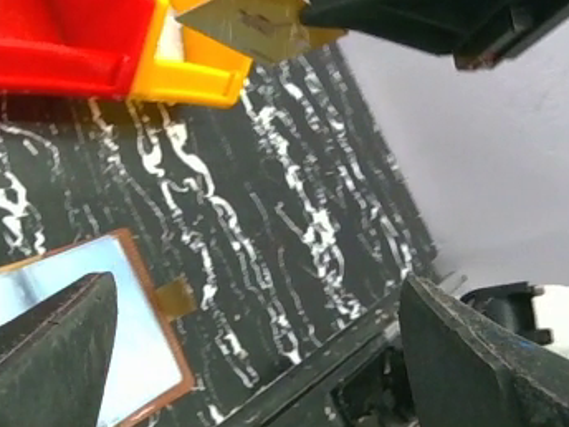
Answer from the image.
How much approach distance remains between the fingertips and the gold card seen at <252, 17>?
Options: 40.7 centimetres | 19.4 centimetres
19.4 centimetres
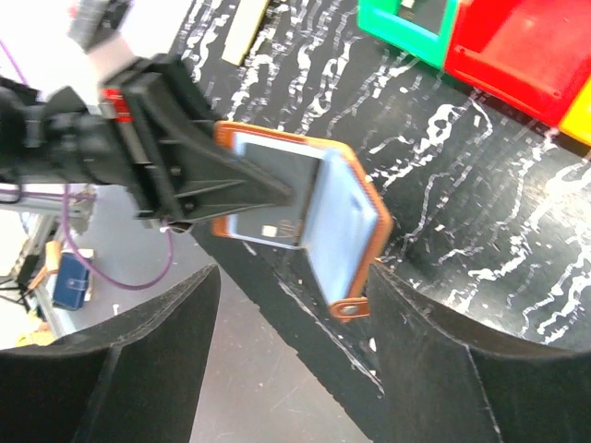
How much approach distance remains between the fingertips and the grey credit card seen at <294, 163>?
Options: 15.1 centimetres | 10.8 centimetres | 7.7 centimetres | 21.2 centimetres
10.8 centimetres
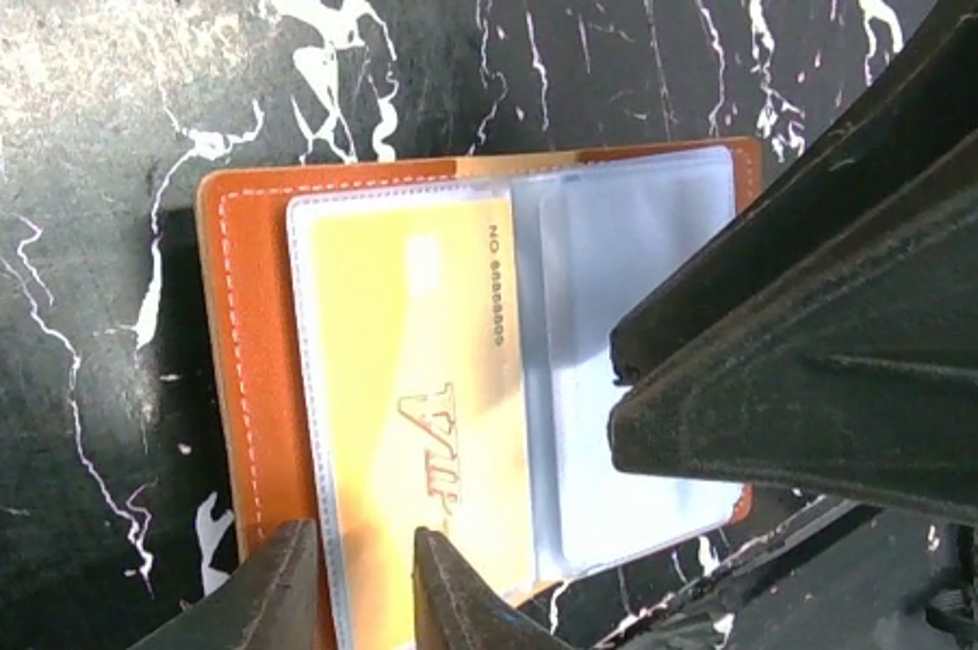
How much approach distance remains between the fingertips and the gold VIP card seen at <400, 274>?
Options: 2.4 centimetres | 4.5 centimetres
4.5 centimetres
